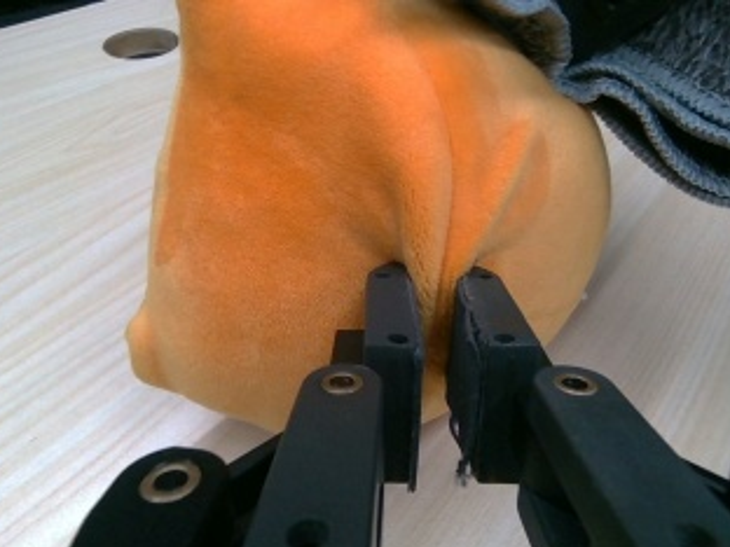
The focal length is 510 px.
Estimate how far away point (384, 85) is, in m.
0.09
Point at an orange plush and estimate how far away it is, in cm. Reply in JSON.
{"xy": [377, 143], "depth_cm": 8.9}
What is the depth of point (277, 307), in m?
0.10
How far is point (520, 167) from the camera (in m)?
0.10
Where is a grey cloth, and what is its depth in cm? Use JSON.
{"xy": [698, 89], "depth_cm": 11.3}
